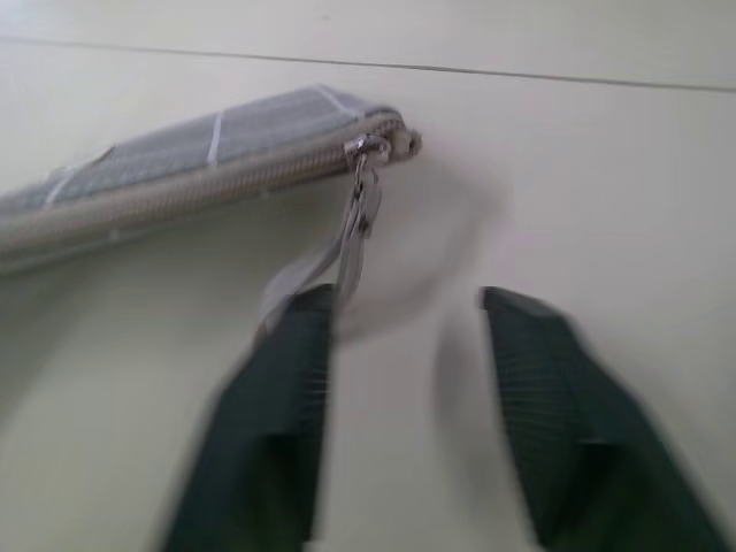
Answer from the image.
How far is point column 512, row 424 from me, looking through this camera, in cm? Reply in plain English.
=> The camera is separated from point column 512, row 424 by 7.9 cm.
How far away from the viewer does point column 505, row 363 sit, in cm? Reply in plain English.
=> The distance between the lens and point column 505, row 363 is 8.5 cm.
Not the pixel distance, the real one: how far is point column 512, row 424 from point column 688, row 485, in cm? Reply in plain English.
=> Point column 688, row 485 lies at a distance from point column 512, row 424 of about 2.6 cm.
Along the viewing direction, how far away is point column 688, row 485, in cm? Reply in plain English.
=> In this image, the depth of point column 688, row 485 is roughly 6.1 cm.
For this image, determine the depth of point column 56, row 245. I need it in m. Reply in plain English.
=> In this image, the depth of point column 56, row 245 is roughly 0.125 m.
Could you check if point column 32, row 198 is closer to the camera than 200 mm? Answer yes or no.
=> yes
